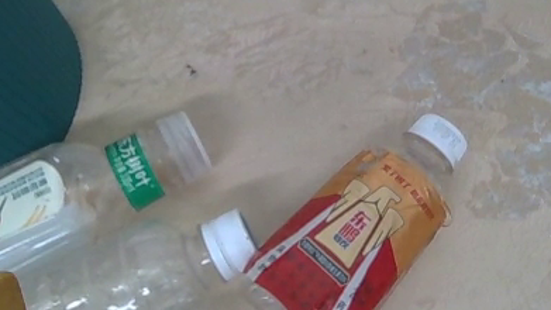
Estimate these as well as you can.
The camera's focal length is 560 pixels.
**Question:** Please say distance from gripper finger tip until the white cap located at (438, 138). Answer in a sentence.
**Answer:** Measured at the fingertips, my distance to the white cap located at (438, 138) is 0.20 m.

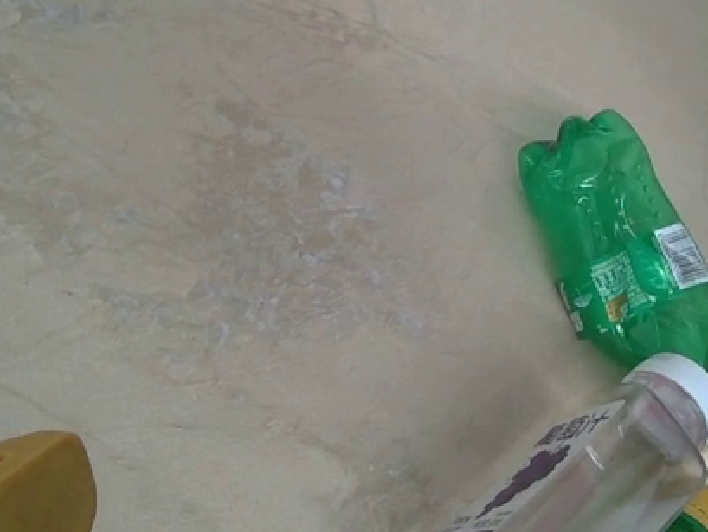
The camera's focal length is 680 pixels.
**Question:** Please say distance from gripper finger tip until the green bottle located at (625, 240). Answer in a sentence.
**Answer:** Measured at the fingertips, my distance to the green bottle located at (625, 240) is 0.25 m.

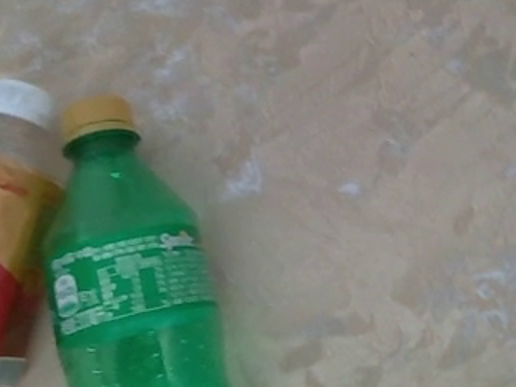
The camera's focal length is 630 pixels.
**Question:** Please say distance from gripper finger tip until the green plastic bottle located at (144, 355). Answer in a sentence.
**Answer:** Measured at the fingertips, my distance to the green plastic bottle located at (144, 355) is 0.13 m.

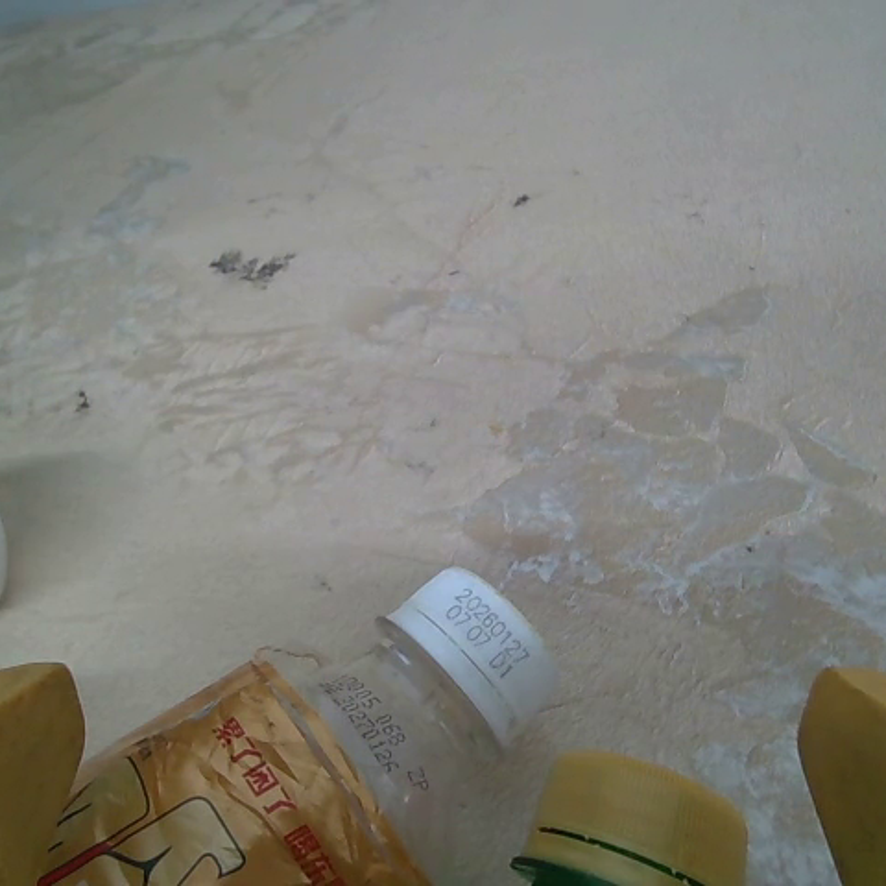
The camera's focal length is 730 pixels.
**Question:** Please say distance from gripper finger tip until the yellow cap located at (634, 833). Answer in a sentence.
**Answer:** Measured at the fingertips, my distance to the yellow cap located at (634, 833) is 0.03 m.

